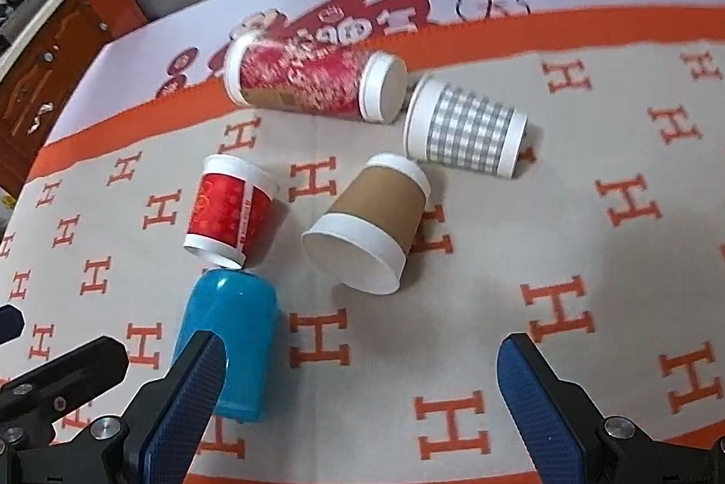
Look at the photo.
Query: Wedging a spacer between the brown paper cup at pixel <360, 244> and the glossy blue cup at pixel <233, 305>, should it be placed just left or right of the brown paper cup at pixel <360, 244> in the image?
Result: left
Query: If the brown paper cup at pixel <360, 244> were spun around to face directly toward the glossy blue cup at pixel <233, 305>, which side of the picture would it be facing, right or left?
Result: left
